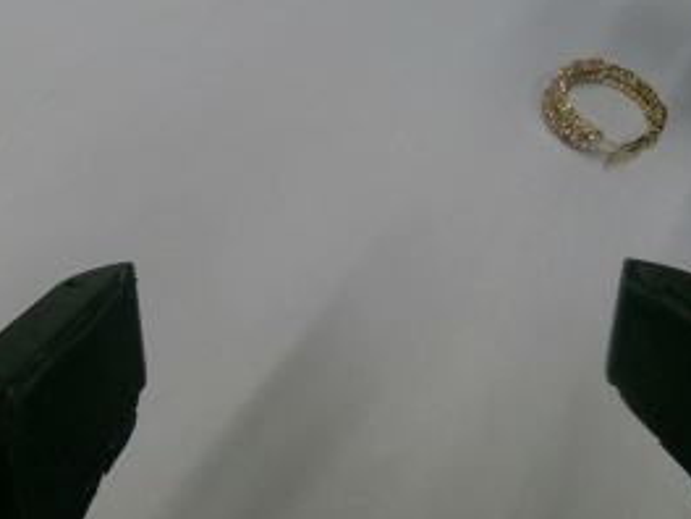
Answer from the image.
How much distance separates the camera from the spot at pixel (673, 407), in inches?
3.2 inches

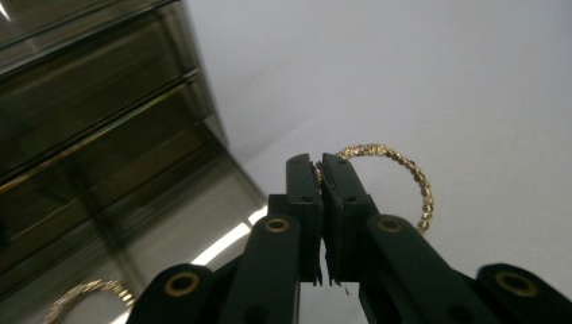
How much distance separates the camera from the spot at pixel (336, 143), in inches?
7.6 inches

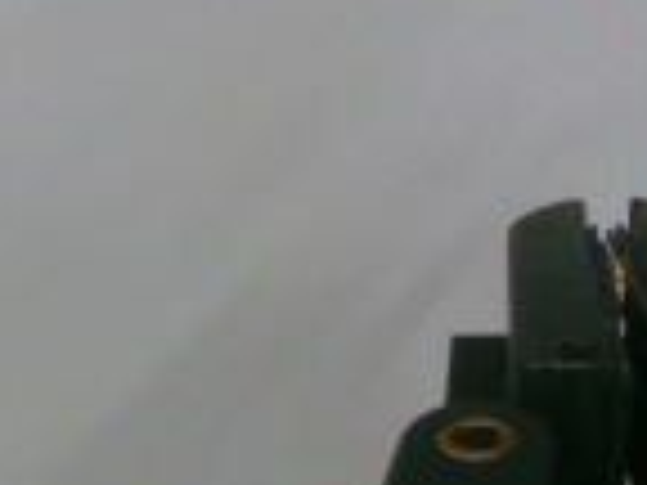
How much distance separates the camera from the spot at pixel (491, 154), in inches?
6.4 inches

